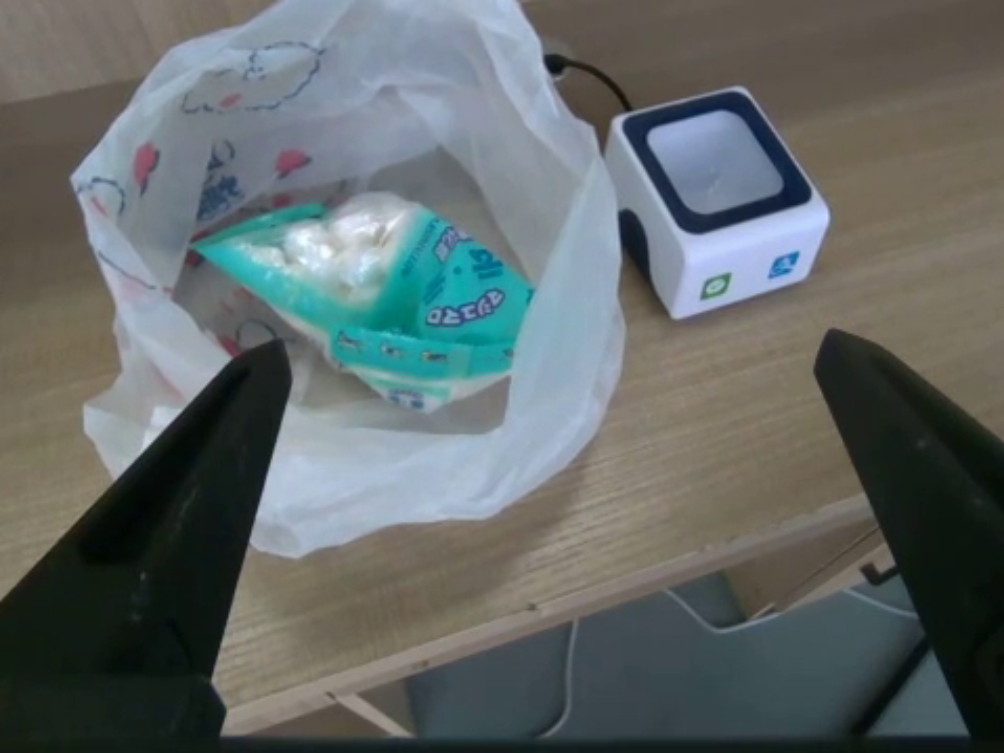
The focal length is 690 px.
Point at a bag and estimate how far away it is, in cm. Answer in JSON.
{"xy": [353, 95], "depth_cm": 42.4}
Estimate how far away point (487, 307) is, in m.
0.324
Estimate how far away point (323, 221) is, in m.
0.369
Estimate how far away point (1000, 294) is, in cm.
41.6
